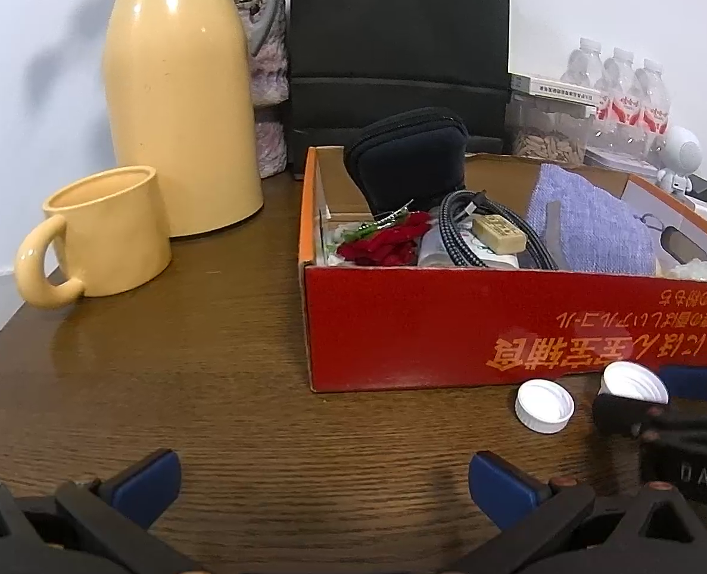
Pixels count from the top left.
Input: In this picture, how far from the camera is the point at (483, 426)? Answer in a sentence.
Output: Seen from the camera, the point at (483, 426) lies at a depth of 0.199 metres.
Input: Where along the depth axis is the point at (392, 136), counting from the camera? Answer in a sentence.
Output: In camera coordinates, the point at (392, 136) has a depth of 0.234 metres.
Input: What's the depth of the point at (561, 31) in this frame? Answer in a sentence.
Output: The point at (561, 31) lies at roughly 0.538 metres from the camera.
Input: So how far away from us is the point at (28, 93) in this picture? Answer in a sentence.
Output: The point at (28, 93) has a depth from the camera of 0.547 metres.
Input: Please report the distance between the lens and the point at (221, 380). Answer in a sentence.
Output: From where the picture was taken, the point at (221, 380) is about 0.226 metres away.
Input: Quick one: depth of the point at (458, 470)? Answer in a sentence.
Output: The point at (458, 470) is at a depth of 0.177 metres.
